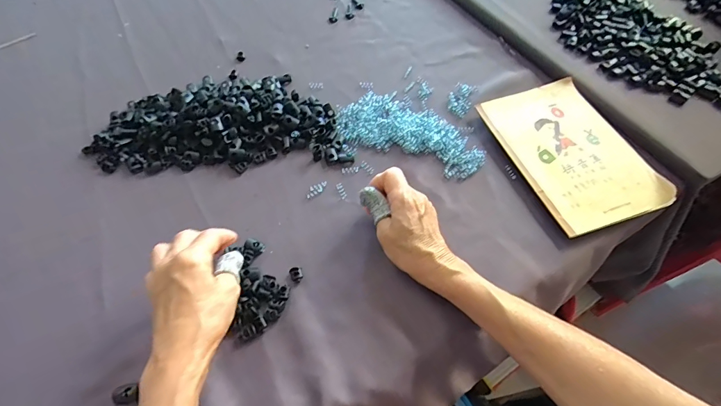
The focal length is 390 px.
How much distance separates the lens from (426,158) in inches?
19.51

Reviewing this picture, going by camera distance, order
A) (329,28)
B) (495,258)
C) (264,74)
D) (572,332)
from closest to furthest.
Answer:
(572,332), (495,258), (264,74), (329,28)

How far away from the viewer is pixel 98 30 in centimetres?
64.8

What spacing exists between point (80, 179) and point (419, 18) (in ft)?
1.82

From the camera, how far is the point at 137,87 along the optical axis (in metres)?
0.57

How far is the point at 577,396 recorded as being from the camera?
0.29 meters

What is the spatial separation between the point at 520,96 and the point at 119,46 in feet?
2.04

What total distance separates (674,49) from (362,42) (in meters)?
0.45

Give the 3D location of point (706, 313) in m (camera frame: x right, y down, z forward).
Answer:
(0.878, 0.281, 0.995)

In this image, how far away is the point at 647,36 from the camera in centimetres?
56.6

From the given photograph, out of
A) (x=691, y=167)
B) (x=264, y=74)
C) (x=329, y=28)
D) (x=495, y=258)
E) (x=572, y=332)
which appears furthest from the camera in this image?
(x=329, y=28)

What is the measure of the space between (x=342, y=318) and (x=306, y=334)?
37 mm

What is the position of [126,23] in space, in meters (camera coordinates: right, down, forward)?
(-0.397, -0.304, 0.663)

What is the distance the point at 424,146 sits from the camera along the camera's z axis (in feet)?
1.62

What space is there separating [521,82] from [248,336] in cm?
49.5

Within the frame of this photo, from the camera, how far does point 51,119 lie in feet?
1.76

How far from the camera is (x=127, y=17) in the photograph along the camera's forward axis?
26.43 inches

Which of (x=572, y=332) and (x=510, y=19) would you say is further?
(x=510, y=19)

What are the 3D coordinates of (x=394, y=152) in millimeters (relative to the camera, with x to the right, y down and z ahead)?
(44, -64, 497)

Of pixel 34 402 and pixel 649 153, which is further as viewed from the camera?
pixel 649 153

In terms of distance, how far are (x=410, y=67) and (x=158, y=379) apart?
1.652ft

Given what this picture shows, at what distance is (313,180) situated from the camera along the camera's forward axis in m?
0.48
